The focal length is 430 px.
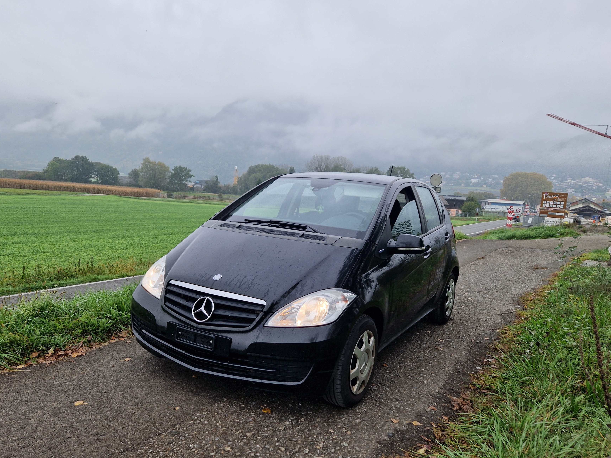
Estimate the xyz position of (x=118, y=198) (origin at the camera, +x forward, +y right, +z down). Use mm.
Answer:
(71037, -31461, -5078)

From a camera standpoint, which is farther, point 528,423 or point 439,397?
point 439,397

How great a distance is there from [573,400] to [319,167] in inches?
2305

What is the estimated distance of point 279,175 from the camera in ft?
15.7

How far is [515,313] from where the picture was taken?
20.7ft

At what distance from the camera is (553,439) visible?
254 cm

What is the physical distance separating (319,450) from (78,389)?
2044 millimetres

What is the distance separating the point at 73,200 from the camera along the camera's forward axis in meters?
52.1

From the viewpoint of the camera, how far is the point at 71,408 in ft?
10.0

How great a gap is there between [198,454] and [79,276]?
695 cm

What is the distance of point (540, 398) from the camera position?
321cm

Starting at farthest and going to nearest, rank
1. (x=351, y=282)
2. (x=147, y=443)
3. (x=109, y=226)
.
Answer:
(x=109, y=226), (x=351, y=282), (x=147, y=443)

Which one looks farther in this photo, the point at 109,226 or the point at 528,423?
the point at 109,226

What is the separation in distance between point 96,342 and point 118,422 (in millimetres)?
1785

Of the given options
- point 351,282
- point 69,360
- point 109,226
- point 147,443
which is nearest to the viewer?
point 147,443

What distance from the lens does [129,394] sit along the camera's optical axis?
10.7 ft

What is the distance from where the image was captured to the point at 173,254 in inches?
145

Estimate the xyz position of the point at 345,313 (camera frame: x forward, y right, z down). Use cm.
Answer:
(296, 28, 59)

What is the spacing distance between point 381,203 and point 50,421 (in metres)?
3.13

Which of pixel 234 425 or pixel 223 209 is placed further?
pixel 223 209

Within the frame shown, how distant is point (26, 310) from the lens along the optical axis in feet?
14.6

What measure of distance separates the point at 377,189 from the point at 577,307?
294cm

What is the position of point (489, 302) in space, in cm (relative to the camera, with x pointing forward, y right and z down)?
(702, 302, 121)
